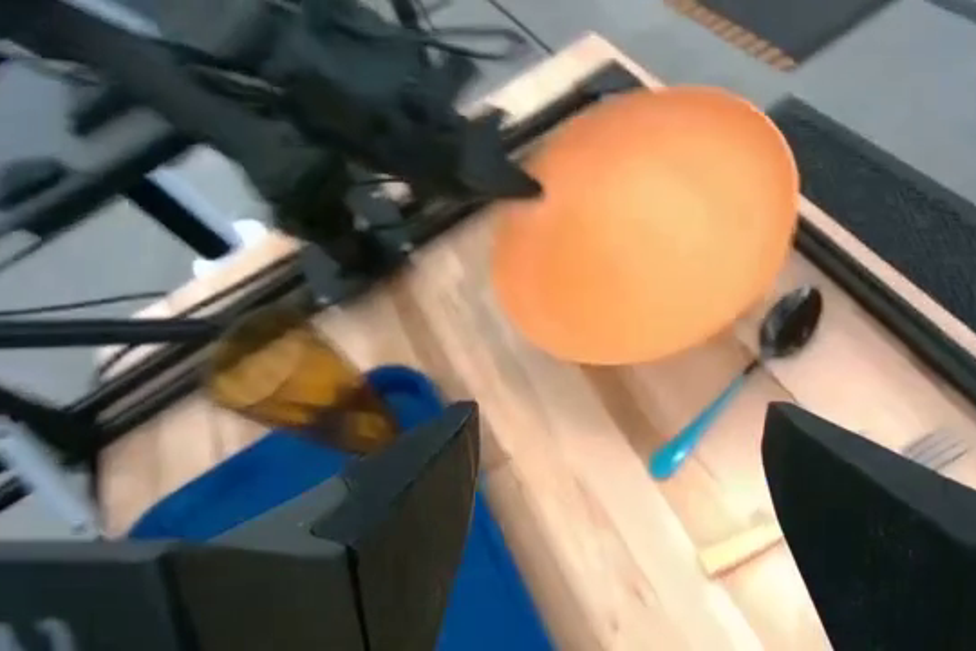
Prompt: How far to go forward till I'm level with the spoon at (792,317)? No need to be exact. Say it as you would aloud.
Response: Three hundred fifty-nine millimetres.

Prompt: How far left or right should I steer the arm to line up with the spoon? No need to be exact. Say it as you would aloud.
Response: Right by one hundred seventy-five millimetres.

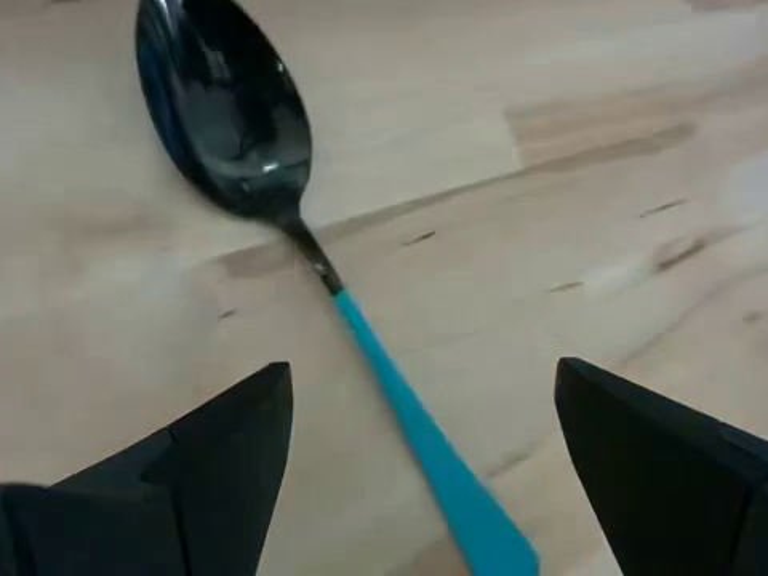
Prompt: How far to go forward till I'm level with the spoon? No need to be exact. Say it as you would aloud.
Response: Fifty-one millimetres.

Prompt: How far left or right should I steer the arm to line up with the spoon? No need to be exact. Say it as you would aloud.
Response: Left by fifty-two millimetres.

